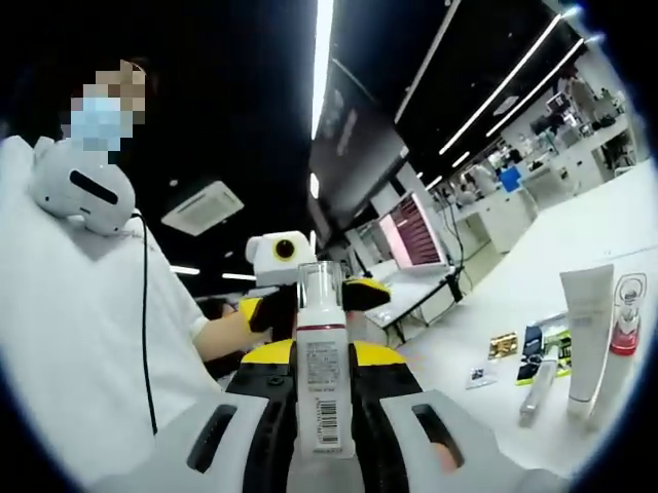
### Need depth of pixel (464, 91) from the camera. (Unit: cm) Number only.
272.9

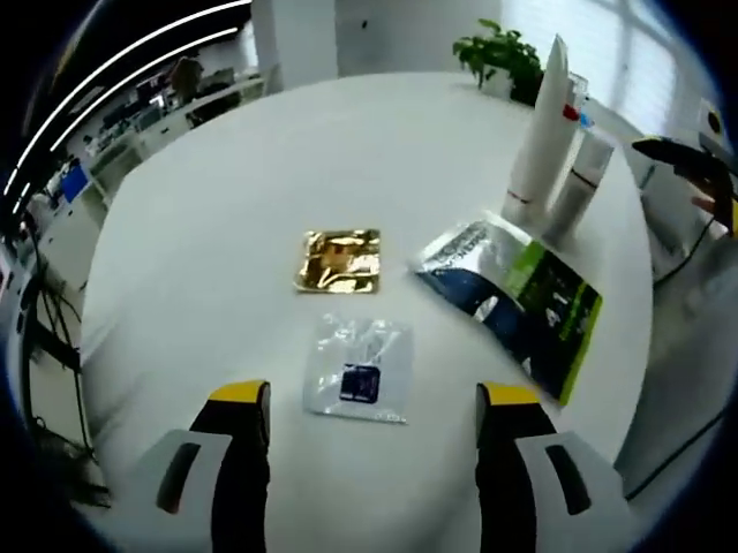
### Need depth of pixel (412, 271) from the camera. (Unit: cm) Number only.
18.3

